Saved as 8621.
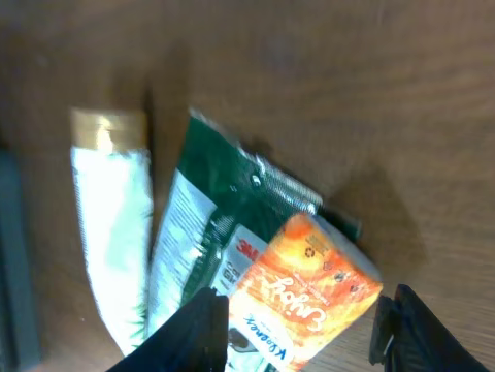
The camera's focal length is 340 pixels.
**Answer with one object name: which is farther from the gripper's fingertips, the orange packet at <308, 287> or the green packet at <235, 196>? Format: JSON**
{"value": "green packet"}

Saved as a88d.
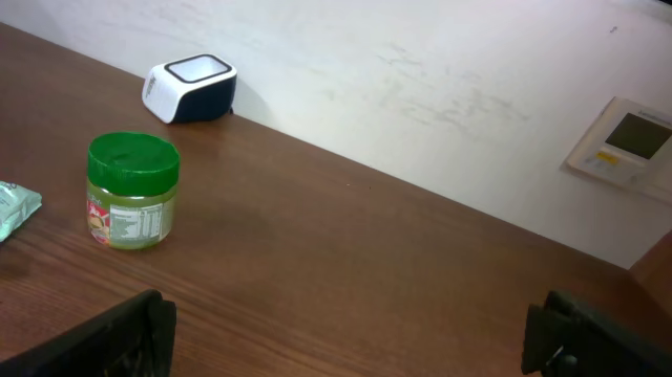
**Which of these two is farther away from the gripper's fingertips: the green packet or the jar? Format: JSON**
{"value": "green packet"}

